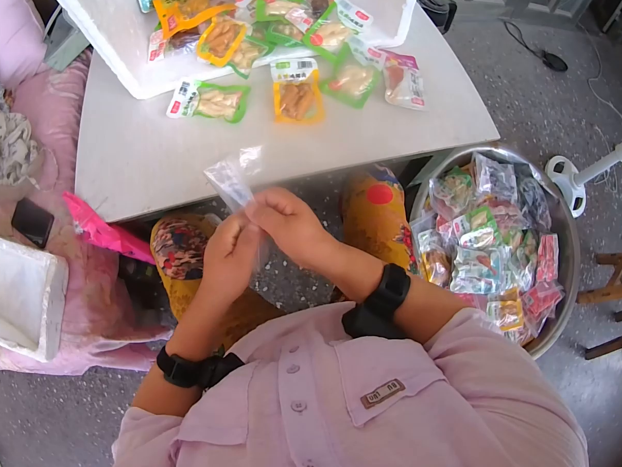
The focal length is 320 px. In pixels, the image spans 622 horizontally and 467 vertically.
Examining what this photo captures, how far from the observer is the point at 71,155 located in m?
0.534

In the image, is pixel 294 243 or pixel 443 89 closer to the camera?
pixel 294 243

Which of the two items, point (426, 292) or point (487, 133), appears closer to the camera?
point (426, 292)

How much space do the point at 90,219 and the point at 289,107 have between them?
1.283 feet

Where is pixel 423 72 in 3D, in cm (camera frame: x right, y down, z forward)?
(22.3, -29.9, 51.6)

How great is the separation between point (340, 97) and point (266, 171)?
7.14 inches

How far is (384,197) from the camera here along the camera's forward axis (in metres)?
0.492

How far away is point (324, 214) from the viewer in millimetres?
946

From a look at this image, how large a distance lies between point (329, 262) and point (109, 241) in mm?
380

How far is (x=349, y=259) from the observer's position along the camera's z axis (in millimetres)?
328

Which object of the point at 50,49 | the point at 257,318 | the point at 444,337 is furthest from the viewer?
the point at 50,49

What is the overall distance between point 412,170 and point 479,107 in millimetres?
266

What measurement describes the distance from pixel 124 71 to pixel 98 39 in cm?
8.4

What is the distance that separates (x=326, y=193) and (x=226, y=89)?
50.6cm

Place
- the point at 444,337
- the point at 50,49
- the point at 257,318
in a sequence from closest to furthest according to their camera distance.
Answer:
1. the point at 444,337
2. the point at 257,318
3. the point at 50,49

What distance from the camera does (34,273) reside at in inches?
17.50

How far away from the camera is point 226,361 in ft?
1.081

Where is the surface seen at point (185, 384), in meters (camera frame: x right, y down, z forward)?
(-0.133, 0.169, 0.300)

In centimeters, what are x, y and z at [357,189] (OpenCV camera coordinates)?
(7.7, -7.1, 50.7)

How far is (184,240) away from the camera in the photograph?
1.525 ft

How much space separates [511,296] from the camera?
0.775 meters

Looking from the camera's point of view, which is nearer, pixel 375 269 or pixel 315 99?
pixel 375 269

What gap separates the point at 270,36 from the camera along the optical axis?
465mm
